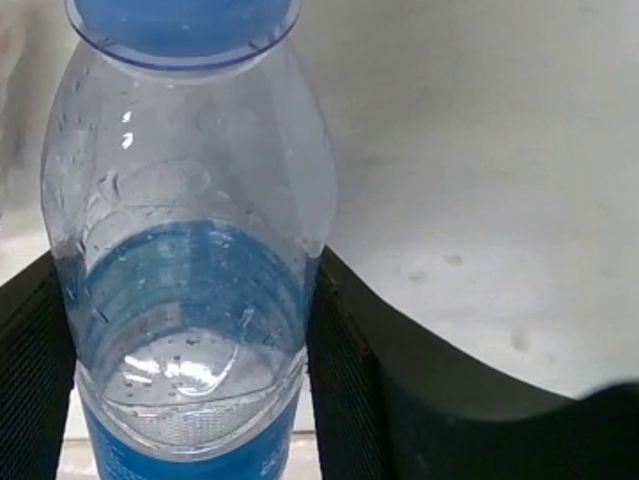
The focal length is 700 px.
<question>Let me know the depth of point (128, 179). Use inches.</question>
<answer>Roughly 4.0 inches from the viewpoint.</answer>
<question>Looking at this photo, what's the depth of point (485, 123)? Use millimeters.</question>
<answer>217 millimeters or so.</answer>
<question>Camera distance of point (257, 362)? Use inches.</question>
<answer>It's roughly 4.9 inches from the lens.</answer>
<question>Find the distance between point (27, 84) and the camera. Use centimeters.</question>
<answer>Around 21.5 centimeters.</answer>
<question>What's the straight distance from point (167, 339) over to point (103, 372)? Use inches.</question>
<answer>approx 0.6 inches</answer>
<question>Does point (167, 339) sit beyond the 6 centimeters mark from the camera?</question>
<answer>Yes.</answer>
